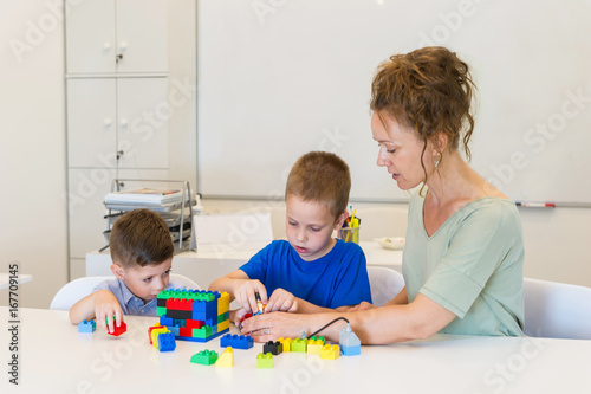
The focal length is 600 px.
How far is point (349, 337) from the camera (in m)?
1.128
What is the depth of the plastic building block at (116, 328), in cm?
124.5
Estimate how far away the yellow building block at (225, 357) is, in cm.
106.4
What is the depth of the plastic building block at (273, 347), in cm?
112.2
